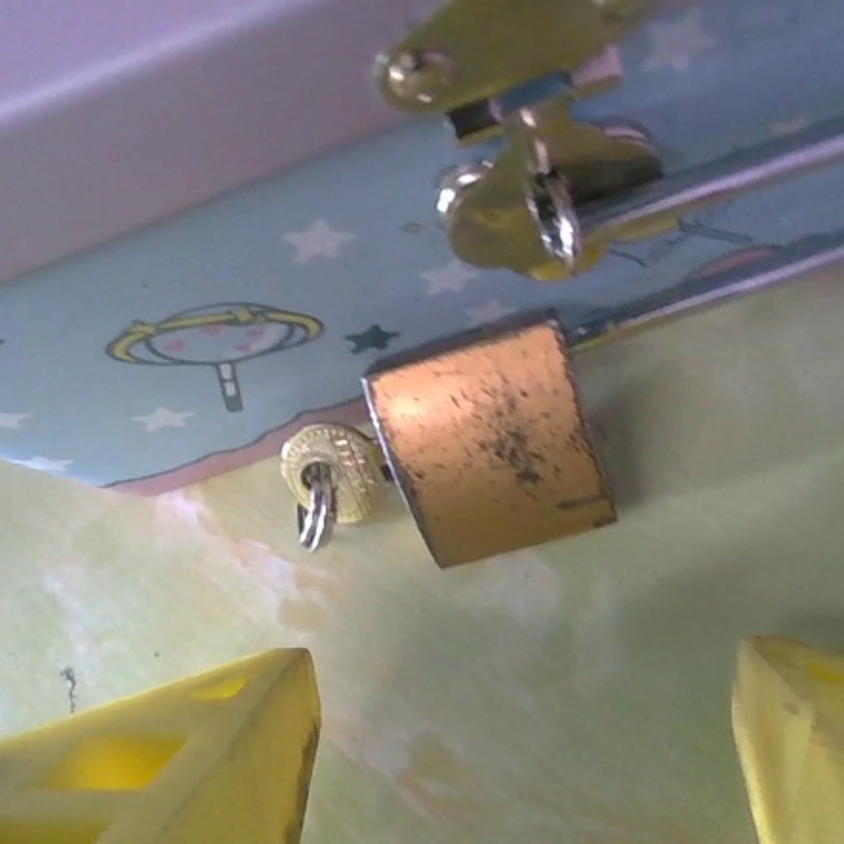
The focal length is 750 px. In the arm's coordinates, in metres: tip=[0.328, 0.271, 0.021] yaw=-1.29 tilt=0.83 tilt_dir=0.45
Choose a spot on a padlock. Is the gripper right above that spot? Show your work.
Padlock: pixel (492, 441)
Where the gripper would land: (535, 679)
Error right in the image ≈ -0.001 m
Error up in the image ≈ 0.027 m
Image right, in the arm's axes = (cos(yaw), sin(yaw)) = (cos(-1.29), sin(-1.29)) = (0.277, -0.961)
Image up, in the arm's axes = (-sin(yaw), cos(yaw)) = (0.961, 0.277)
Move = error right × image right + error up × image up = -0.001 × (0.277, -0.961) + 0.027 × (0.961, 0.277) = (0.026, 0.008) m
Goal = tip + move = (0.328, 0.271) + (0.026, 0.008) = (0.354, 0.279) m
Distance to move = √(0.026² + 0.008²) = 0.027 m
Lined up (within 0.02 m)? 0.027 ≥ 0.02, so no
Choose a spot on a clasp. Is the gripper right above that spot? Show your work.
Clasp: pixel (534, 206)
Where the gripper would land: (535, 679)
Error right in the image ≈ 0.009 m
Error up in the image ≈ 0.042 m
Image right, in the arm's axes = (cos(yaw), sin(yaw)) = (cos(-1.29), sin(-1.29)) = (0.277, -0.961)
Image up, in the arm's axes = (-sin(yaw), cos(yaw)) = (0.961, 0.277)
Move = error right × image right + error up × image up = 0.009 × (0.277, -0.961) + 0.042 × (0.961, 0.277) = (0.043, 0.003) m
Goal = tip + move = (0.328, 0.271) + (0.043, 0.003) = (0.371, 0.274) m
Distance to move = √(0.043² + 0.003²) = 0.043 m
Lined up (within 0.02 m)? 0.043 ≥ 0.02, so no
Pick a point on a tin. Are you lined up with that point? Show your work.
Tin: pixel (181, 292)
Where the gripper would land: (535, 679)
Error right in the image ≈ -0.025 m
Error up in the image ≈ 0.034 m
Image right, in the arm's axes = (cos(yaw), sin(yaw)) = (cos(-1.29), sin(-1.29)) = (0.277, -0.961)
Image up, in the arm's axes = (-sin(yaw), cos(yaw)) = (0.961, 0.277)
Move = error right × image right + error up × image up = -0.025 × (0.277, -0.961) + 0.034 × (0.961, 0.277) = (0.026, 0.033) m
Goal = tip + move = (0.328, 0.271) + (0.026, 0.033) = (0.354, 0.304) m
Distance to move = √(0.026² + 0.033²) = 0.042 m
Lined up (within 0.02 m)? 0.042 ≥ 0.02, so no
